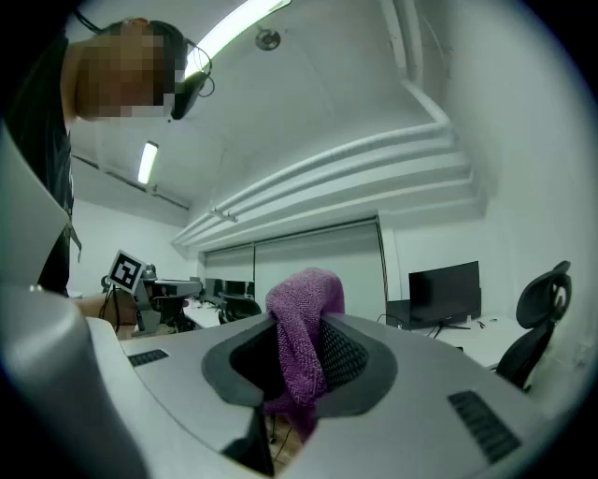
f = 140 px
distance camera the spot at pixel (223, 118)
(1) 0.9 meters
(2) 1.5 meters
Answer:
2
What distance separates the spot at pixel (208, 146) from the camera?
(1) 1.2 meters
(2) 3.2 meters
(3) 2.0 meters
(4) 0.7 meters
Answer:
3
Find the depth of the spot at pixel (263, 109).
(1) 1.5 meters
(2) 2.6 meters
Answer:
1
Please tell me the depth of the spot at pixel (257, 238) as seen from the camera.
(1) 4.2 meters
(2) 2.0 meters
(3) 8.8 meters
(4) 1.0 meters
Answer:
2
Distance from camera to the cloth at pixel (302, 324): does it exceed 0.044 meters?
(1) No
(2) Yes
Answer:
2
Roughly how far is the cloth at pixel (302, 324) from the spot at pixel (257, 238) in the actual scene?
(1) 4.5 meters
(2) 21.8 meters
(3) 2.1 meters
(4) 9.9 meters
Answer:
3
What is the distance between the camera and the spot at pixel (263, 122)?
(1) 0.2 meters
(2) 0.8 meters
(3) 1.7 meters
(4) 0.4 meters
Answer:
3
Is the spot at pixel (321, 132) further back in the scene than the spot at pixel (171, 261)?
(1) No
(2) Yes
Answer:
1
